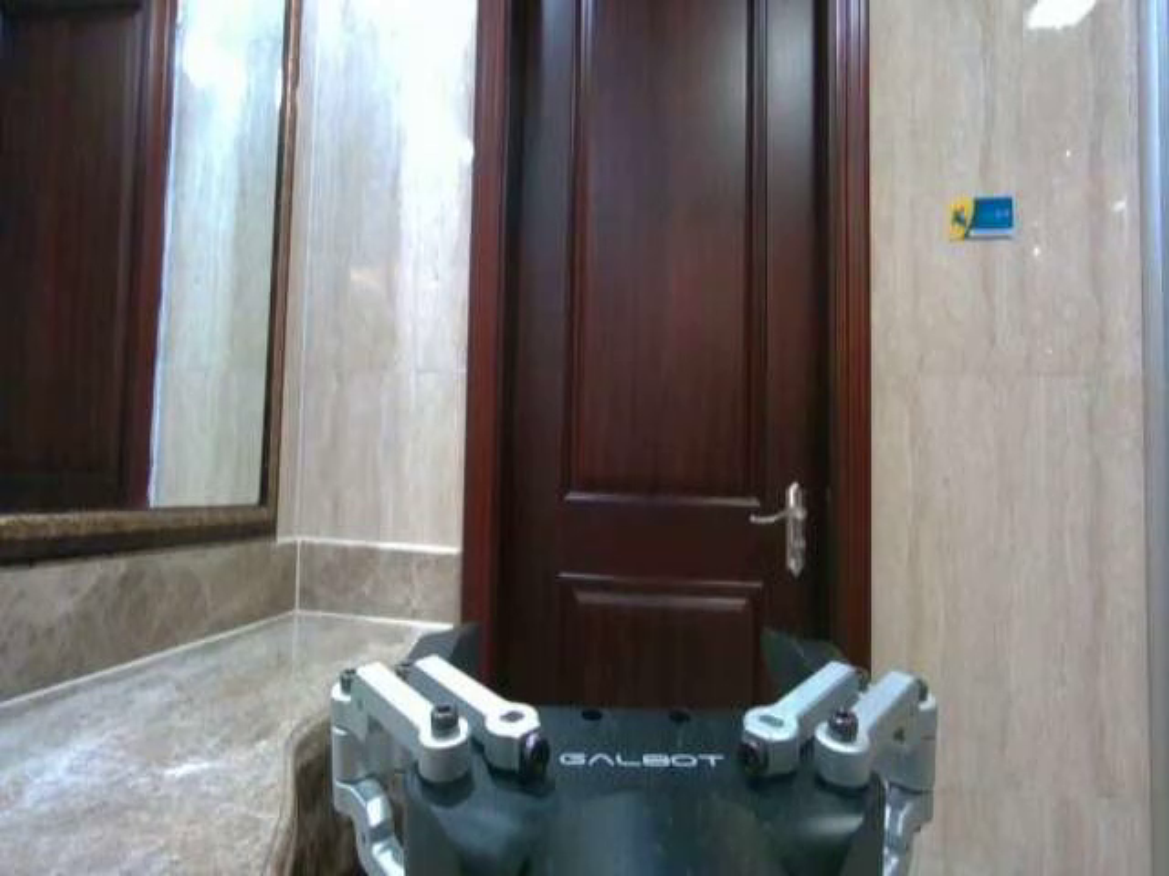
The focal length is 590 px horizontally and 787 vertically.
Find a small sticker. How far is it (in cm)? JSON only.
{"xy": [976, 218], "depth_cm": 118.1}
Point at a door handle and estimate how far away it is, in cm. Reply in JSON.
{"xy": [793, 515], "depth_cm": 124.7}
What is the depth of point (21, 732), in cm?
62.6
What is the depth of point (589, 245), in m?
1.355
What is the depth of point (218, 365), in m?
1.307
